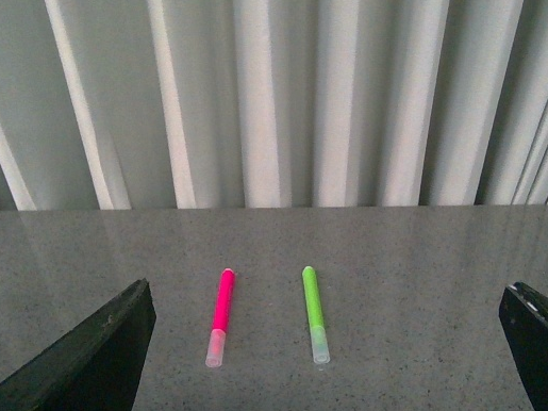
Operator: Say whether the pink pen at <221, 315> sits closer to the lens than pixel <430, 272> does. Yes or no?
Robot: yes
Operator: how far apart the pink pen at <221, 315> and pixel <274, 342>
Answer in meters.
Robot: 0.063
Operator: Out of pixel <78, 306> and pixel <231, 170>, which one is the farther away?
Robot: pixel <231, 170>
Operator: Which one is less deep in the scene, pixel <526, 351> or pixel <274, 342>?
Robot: pixel <526, 351>
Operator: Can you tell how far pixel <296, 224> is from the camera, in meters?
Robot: 0.639
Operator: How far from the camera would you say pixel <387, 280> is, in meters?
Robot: 0.516
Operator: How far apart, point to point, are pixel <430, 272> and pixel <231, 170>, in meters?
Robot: 0.345
